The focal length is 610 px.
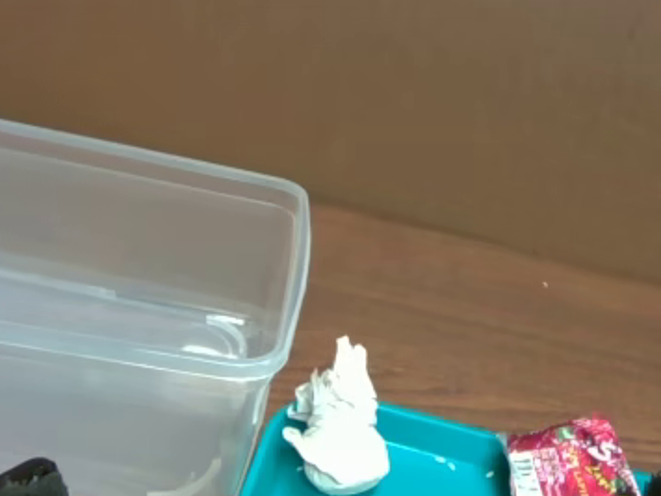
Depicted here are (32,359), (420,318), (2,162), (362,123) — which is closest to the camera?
(32,359)

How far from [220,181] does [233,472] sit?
0.168m

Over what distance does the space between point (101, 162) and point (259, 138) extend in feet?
0.867

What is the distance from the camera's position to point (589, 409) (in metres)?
0.408

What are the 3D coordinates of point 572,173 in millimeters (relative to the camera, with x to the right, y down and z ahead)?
(239, -73, 588)

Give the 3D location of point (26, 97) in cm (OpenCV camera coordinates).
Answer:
(-30.6, -15.1, 63.0)

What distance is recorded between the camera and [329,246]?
1.785ft

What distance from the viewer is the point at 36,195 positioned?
1.238 feet

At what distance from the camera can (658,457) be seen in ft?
1.239

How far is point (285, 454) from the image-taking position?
30.8 centimetres

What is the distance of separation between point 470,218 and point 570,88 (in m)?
0.155

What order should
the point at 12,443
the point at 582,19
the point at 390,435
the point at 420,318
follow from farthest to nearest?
the point at 582,19
the point at 420,318
the point at 390,435
the point at 12,443

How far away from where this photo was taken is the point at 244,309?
1.332 feet

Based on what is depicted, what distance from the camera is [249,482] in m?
0.278

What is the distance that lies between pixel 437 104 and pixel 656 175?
0.744 feet

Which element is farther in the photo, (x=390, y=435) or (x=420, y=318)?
(x=420, y=318)

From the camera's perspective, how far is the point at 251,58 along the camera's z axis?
58.0 centimetres

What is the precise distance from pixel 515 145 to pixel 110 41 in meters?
0.400

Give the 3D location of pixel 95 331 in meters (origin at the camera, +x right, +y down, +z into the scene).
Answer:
(-0.144, 0.052, 0.374)

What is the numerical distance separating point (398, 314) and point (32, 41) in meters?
0.444

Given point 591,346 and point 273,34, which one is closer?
point 591,346

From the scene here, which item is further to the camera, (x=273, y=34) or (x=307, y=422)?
(x=273, y=34)

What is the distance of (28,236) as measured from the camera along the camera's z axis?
392 mm
